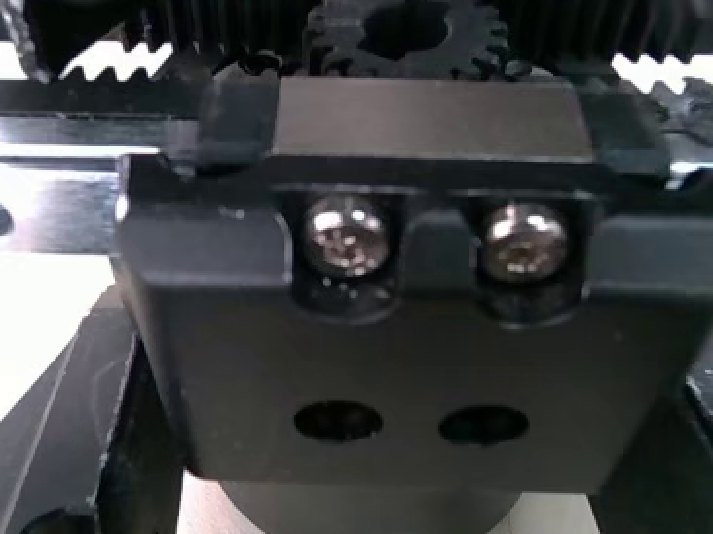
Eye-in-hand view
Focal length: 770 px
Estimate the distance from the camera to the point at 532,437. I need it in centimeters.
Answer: 6.6 centimetres
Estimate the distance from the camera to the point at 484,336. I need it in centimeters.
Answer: 5.8 centimetres
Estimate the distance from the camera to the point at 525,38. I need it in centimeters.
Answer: 7.5 centimetres
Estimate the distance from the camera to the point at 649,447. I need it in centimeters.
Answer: 7.4 centimetres
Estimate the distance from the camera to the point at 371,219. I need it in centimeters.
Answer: 5.4 centimetres
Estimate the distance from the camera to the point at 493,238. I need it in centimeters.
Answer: 5.5 centimetres
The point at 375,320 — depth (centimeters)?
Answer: 5.6 centimetres
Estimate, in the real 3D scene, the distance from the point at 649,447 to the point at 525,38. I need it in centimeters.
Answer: 4.1 centimetres
